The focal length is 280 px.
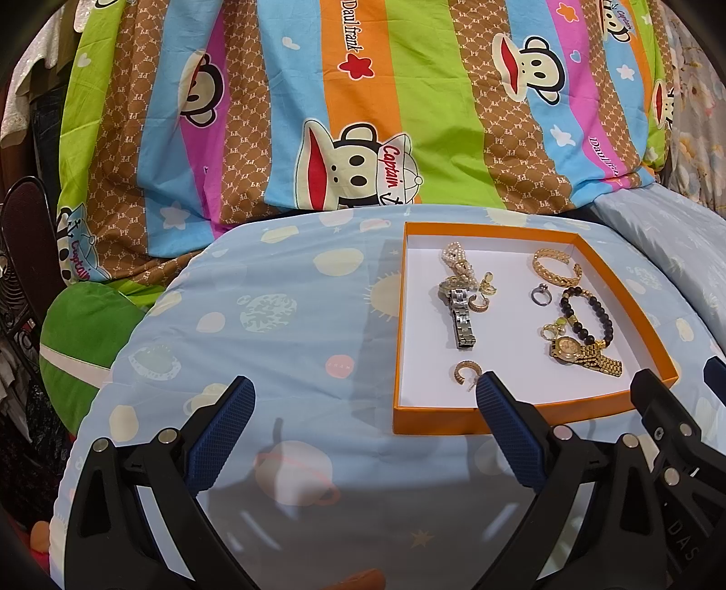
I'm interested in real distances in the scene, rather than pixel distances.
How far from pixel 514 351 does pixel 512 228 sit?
6.13 inches

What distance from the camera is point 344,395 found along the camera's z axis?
16.2 cm

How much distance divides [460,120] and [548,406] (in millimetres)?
477

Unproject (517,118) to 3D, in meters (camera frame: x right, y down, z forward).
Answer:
(0.301, -0.342, 0.401)

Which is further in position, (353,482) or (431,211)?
(431,211)

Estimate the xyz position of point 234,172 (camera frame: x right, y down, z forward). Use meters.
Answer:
(-0.247, -0.237, 0.463)

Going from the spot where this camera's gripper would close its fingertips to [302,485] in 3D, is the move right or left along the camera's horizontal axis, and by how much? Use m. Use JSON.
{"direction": "left", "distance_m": 0.031}

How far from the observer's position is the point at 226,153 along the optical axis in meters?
0.463

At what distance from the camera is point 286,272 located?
0.271m

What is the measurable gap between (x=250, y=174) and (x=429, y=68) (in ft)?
1.322

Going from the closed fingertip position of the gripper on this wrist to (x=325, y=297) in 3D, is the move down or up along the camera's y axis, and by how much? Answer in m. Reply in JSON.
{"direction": "up", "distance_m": 0.032}

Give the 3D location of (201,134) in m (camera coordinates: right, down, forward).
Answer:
(-0.342, -0.342, 0.449)

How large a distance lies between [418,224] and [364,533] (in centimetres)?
26.5

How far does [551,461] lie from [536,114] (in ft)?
2.066

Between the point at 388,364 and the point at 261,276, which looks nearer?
the point at 388,364

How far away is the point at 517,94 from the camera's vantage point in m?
0.403

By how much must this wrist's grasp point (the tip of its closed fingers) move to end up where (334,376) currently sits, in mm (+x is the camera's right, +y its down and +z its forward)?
(-18, 18, 44)

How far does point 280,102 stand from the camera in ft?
1.327

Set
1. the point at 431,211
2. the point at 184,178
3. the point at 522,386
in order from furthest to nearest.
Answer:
the point at 184,178 > the point at 431,211 > the point at 522,386

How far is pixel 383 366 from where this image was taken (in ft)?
0.579

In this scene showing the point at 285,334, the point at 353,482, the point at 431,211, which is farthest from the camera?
the point at 431,211

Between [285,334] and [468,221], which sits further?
[468,221]

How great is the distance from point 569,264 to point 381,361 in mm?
242

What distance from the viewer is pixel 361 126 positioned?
0.420 meters

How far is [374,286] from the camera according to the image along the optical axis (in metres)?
0.246

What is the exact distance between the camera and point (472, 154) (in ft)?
1.414

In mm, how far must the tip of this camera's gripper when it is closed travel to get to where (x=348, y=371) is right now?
49
